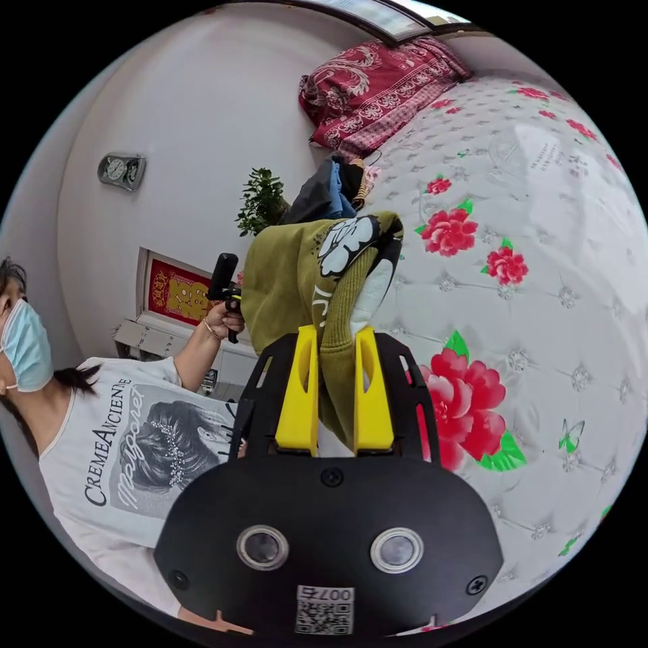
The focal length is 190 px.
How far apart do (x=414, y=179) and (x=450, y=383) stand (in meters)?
0.527

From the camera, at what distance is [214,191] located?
0.909m

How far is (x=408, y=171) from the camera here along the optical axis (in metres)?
0.416

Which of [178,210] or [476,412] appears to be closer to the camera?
[476,412]

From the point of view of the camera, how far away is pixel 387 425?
2.42 inches

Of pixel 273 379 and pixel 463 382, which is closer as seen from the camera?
pixel 273 379

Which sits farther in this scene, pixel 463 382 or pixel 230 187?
pixel 230 187

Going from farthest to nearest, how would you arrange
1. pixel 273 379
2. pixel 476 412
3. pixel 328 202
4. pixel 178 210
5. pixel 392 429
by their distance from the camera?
pixel 178 210
pixel 328 202
pixel 476 412
pixel 273 379
pixel 392 429

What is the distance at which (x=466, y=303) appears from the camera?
0.780ft

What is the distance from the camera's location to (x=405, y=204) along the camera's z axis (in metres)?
0.396

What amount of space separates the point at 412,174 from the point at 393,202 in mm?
121

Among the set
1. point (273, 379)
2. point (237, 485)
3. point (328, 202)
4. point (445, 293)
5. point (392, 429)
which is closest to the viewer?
point (237, 485)

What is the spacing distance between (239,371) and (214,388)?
0.327m

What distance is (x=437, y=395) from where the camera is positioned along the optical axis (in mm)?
235

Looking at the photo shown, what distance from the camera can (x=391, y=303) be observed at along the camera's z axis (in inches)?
13.93

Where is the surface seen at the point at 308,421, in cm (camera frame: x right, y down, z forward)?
(-0.6, 3.4, 6.5)

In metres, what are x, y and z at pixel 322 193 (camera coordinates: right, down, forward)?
(-0.003, -0.414, 0.486)

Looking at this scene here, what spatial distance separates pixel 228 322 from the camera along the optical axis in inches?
15.45

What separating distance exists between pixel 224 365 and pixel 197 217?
1427 mm

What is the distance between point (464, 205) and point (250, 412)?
462mm

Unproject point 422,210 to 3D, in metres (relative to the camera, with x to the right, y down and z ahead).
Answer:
(0.227, -0.273, 0.349)

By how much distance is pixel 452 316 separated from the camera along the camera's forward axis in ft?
0.822

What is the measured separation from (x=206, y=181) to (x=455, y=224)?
1377 millimetres
